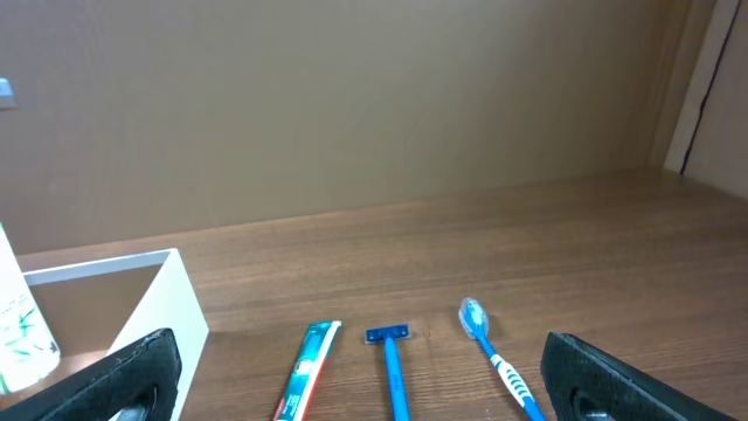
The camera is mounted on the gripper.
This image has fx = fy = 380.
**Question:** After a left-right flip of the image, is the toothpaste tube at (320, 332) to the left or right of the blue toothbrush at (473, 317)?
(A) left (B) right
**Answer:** B

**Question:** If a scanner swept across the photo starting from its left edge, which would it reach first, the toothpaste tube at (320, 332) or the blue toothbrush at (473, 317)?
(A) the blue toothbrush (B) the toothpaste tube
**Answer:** B

